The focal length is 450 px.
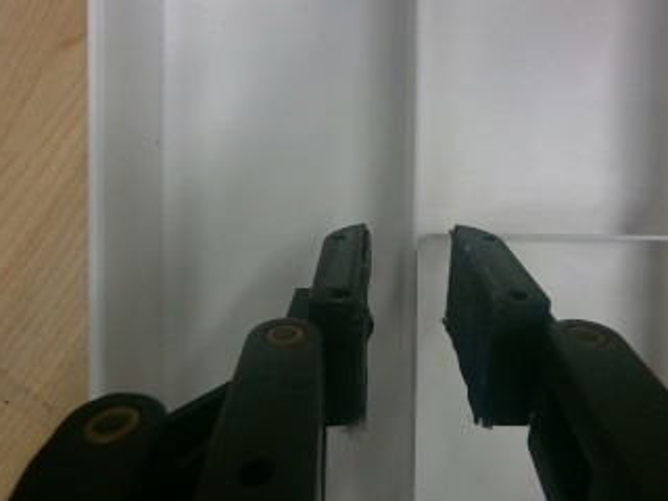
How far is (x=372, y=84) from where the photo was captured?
143 millimetres

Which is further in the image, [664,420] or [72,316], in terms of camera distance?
[72,316]

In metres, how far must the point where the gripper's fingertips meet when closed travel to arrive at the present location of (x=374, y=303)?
0.04

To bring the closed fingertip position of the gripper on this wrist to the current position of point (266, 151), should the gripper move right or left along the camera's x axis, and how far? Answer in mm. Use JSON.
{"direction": "left", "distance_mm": 40}

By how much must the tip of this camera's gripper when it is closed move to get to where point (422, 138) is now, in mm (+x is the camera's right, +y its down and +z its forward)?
(10, -43, 31)

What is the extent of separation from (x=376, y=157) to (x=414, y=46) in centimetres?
3.6

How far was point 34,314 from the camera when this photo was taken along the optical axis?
0.502 ft

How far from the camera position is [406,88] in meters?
0.14

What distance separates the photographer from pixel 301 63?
14.4cm

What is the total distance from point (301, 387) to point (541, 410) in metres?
0.04

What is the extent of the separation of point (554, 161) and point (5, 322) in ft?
0.61

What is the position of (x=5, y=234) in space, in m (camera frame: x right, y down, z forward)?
(-0.106, -0.005, 0.154)

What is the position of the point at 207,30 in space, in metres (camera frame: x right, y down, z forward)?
(-0.040, -0.070, 0.146)

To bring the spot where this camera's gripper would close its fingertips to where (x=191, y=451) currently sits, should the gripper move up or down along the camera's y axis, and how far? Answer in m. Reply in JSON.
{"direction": "down", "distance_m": 0.021}

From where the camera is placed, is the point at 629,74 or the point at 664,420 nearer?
the point at 664,420

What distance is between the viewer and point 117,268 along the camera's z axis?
135mm

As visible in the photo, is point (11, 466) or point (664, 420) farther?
point (11, 466)

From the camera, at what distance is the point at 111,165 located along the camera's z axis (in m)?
0.13

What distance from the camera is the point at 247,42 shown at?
145 millimetres

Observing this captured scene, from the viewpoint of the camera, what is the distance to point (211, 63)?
0.479ft

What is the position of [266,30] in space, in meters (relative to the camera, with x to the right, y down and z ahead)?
(-0.021, -0.070, 0.145)

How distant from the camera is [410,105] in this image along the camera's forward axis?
0.14m

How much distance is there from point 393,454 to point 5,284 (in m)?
0.14

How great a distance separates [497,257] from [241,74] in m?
0.10

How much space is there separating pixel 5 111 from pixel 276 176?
0.09 m
